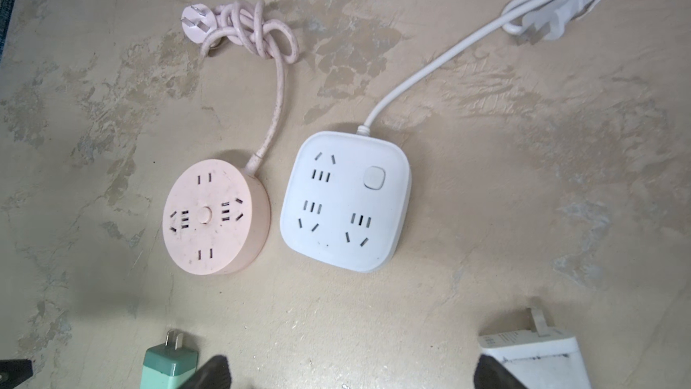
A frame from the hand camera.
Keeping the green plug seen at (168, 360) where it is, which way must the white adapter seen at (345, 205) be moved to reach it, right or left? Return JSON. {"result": "left"}
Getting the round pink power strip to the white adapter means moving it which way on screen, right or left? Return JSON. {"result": "right"}
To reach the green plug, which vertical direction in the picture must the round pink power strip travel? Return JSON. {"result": "down"}
